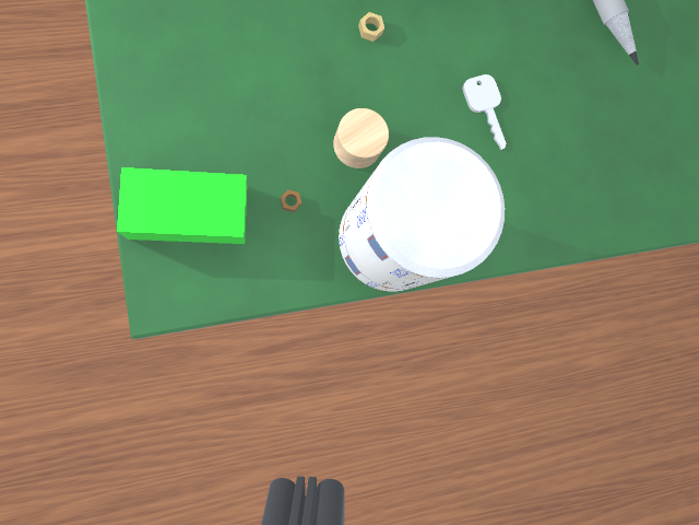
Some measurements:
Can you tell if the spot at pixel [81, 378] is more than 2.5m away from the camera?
No.

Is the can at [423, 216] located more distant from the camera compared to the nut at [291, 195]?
No.

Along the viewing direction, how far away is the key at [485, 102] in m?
0.409m.

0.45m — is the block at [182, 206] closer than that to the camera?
Yes.

